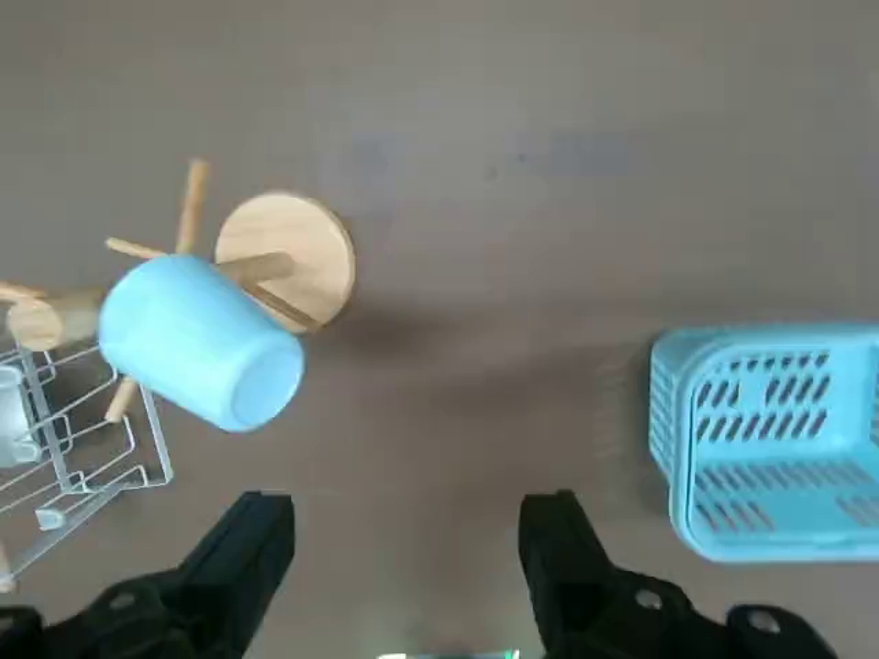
Which side edge of the frame is the blue basket seen at (764, 424) closest to: left or right?
right
Turning the image 90 degrees clockwise, in which half would the blue IKEA cup land, bottom or top?
top
